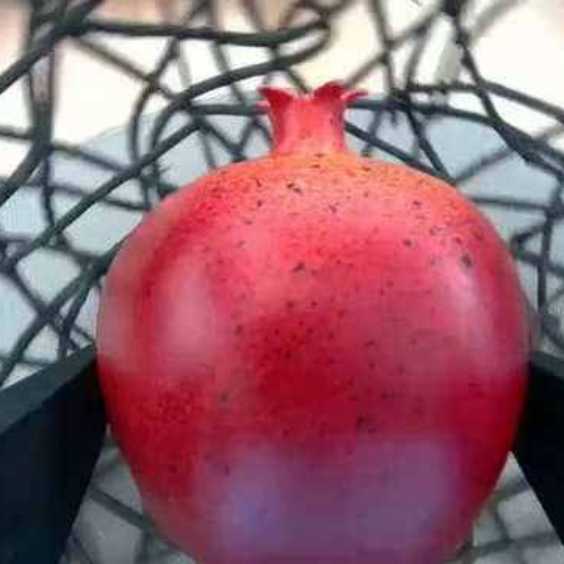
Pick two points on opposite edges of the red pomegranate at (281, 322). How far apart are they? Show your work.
Real size ≈ 7.0 cm
Opposite edges: (97, 322), (527, 322)
Apparent size = 527 − 97 = 430 px
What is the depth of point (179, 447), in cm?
7.5
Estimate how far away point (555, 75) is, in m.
0.216
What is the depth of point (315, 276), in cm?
6.9
